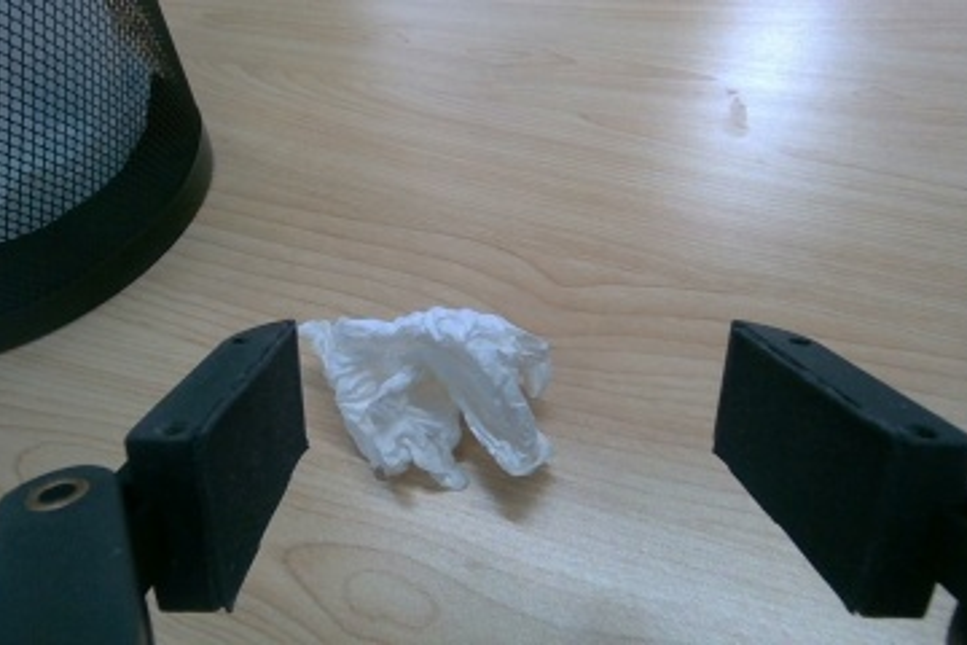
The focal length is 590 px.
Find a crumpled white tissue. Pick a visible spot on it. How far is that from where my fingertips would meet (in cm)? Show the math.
Where the fingertips would meet: pixel (504, 356), depth ≈ 11.2 cm
Crumpled white tissue: pixel (439, 385), depth ≈ 16.4 cm
Ahead = object depth − fingertip depth = 16.4 − 11.2 = 5.2 cm
Right of the fingertips ≈ -1.4 cm
Down from the fingertips ≈ 1.1 cm
Total distance = √(ahead² + right² + down²) = √(5.2² + (-1.4)² + 1.1²) = 5.5 cm
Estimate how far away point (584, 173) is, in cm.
25.3
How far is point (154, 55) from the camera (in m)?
0.25
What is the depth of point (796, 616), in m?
0.14
